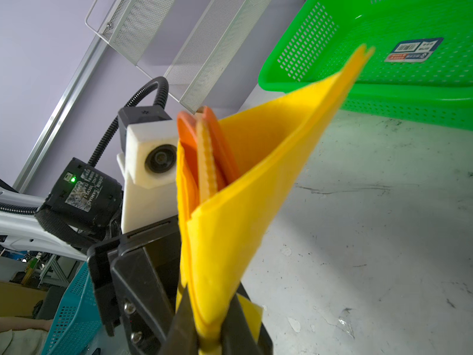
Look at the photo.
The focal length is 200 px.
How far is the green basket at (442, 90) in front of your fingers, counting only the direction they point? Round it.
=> About 4 inches.
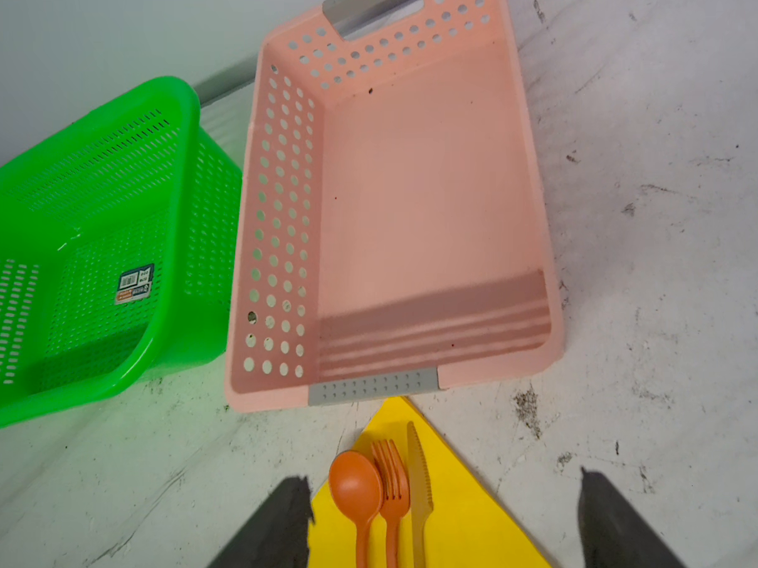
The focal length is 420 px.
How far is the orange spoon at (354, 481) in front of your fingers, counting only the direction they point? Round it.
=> About 5 inches.
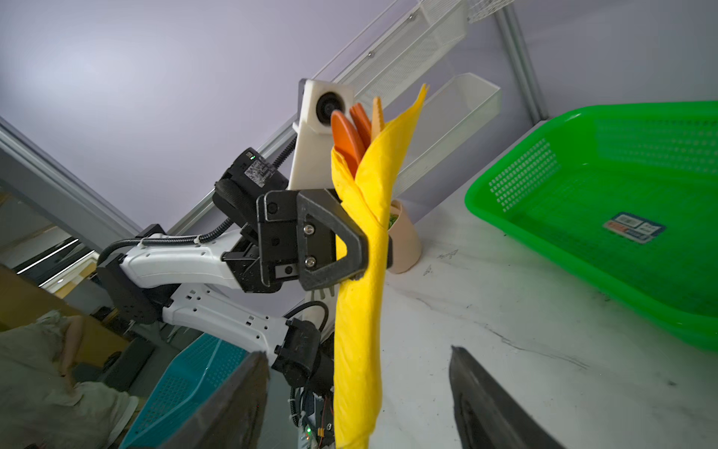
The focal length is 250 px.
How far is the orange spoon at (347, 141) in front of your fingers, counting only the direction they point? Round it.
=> About 3 inches.
